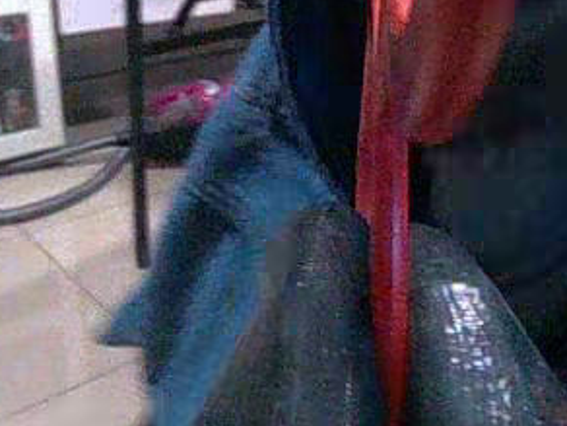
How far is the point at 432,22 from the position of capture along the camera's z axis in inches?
2.55

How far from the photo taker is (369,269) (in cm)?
7.6

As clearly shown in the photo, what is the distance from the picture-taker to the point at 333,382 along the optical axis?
63mm

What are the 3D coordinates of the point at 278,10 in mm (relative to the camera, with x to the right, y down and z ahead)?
(-1, -32, 123)

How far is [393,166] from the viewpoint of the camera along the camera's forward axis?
8.2 centimetres

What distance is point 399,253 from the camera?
0.075m

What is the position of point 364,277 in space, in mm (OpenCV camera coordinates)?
(8, 6, 76)

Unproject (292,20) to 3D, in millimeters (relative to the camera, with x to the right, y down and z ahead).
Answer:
(1, -31, 125)

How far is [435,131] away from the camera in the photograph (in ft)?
0.208

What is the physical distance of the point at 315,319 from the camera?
0.225 ft

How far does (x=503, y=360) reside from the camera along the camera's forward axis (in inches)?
2.60

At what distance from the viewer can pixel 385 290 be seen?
0.238 ft
